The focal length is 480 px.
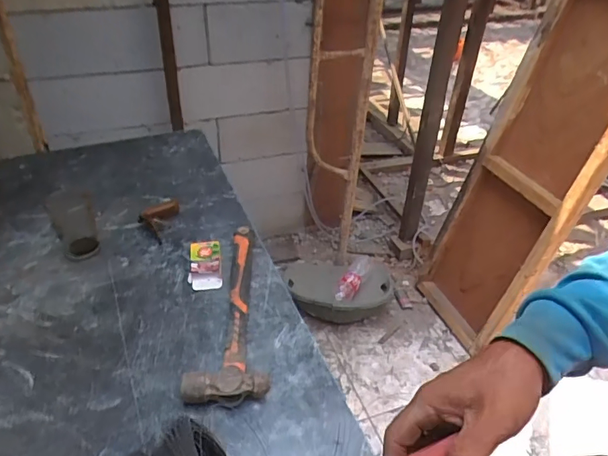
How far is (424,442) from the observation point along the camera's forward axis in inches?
14.37

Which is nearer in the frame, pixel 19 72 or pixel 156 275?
pixel 156 275

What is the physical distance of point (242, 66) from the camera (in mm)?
1466

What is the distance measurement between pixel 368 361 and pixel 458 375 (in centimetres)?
134.9

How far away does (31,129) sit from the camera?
1.258 m

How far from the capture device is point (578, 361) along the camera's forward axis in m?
0.359

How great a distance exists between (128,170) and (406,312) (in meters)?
1.177

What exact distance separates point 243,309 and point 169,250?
0.225 meters

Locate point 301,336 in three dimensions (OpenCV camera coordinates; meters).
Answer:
(-0.004, 0.168, 0.741)

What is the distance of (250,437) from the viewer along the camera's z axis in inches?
24.05

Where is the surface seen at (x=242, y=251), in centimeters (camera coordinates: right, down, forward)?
(-10.7, 4.0, 82.9)

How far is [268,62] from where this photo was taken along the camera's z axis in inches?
59.51

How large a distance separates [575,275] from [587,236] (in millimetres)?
2171

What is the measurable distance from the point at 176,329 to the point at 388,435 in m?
0.469

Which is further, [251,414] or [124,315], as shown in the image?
[124,315]

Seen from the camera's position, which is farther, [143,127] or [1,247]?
[143,127]

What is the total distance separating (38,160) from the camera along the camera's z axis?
3.676 feet

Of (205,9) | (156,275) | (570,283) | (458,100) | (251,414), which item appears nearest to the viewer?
(570,283)

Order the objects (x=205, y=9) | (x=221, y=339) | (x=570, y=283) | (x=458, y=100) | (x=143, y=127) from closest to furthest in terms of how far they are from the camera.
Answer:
1. (x=570, y=283)
2. (x=221, y=339)
3. (x=205, y=9)
4. (x=143, y=127)
5. (x=458, y=100)

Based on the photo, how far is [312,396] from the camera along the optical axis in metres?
0.662

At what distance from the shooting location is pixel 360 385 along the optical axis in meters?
1.574

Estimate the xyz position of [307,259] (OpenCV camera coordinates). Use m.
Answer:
(0.013, 0.134, 2.016)

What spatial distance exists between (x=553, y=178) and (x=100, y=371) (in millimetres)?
1336
